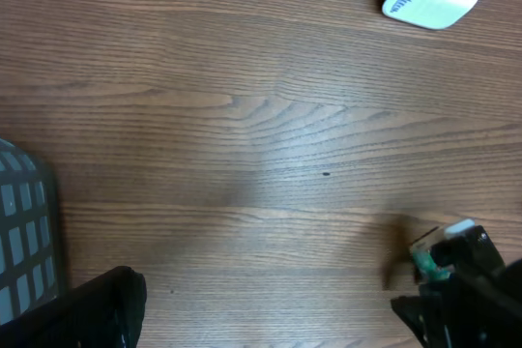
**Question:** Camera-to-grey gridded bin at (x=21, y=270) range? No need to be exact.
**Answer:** Maybe 231 mm.

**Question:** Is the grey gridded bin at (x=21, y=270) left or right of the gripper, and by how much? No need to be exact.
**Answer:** I'd say 200 mm to the left.

